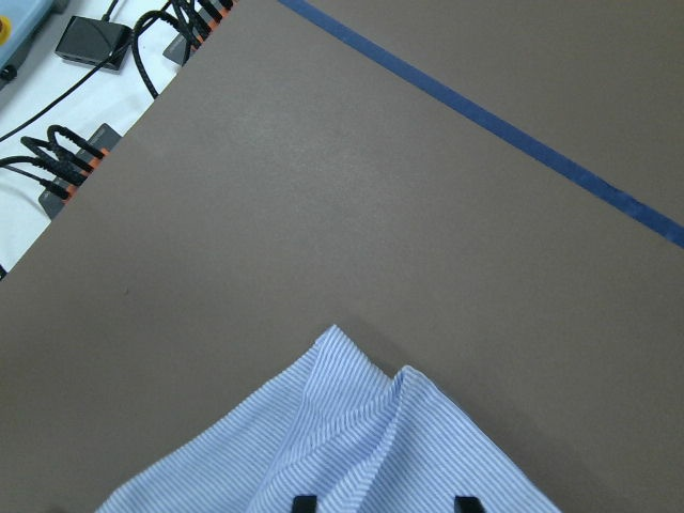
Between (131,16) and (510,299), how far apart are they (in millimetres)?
461

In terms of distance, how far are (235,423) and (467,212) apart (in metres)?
0.173

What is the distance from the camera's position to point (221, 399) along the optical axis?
27.7cm

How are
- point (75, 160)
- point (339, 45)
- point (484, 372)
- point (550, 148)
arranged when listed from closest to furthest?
point (484, 372), point (550, 148), point (339, 45), point (75, 160)

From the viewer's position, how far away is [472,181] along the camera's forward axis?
0.280 meters

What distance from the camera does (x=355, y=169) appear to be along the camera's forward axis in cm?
29.6

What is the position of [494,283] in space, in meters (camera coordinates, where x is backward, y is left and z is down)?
(-0.264, -0.081, 0.015)

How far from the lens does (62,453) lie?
0.943ft

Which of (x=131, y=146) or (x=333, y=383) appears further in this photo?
(x=131, y=146)

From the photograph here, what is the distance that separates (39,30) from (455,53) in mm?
452

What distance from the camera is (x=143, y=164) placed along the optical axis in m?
0.326

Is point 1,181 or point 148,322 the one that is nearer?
point 148,322

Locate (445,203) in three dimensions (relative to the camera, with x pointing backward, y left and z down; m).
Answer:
(-0.280, -0.058, -0.029)

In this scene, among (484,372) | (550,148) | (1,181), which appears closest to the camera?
(484,372)

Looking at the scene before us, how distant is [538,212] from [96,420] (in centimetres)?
27.8

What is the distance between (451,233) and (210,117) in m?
0.175

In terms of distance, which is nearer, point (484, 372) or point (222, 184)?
point (484, 372)

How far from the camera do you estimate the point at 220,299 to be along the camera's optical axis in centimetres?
29.2

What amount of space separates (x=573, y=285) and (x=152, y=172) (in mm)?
263

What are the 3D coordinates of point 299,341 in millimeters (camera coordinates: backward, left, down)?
(-277, 24, 49)

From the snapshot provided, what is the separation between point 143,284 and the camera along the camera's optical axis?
30.4 centimetres

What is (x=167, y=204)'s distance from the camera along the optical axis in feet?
1.034

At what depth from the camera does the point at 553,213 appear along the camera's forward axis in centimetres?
26.7
